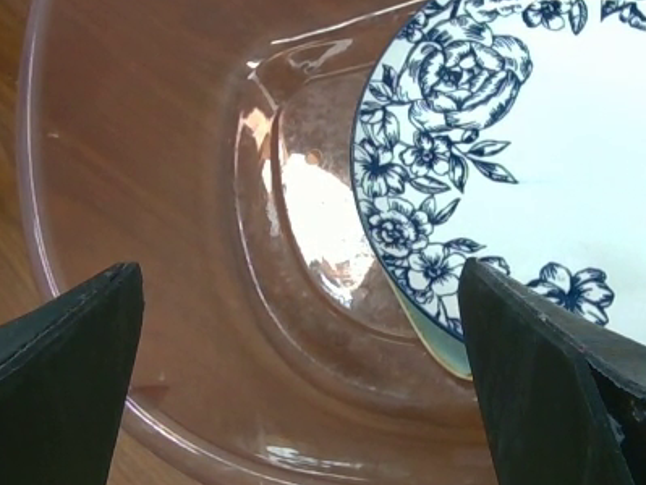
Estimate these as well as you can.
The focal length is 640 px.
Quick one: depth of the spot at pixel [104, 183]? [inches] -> 17.9 in
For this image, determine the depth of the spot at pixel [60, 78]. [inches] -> 11.8 in
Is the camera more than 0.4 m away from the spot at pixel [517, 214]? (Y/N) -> N
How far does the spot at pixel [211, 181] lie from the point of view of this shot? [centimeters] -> 43.0 cm
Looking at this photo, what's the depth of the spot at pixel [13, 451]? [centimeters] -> 8.6 cm
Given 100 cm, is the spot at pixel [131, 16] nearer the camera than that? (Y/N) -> Y
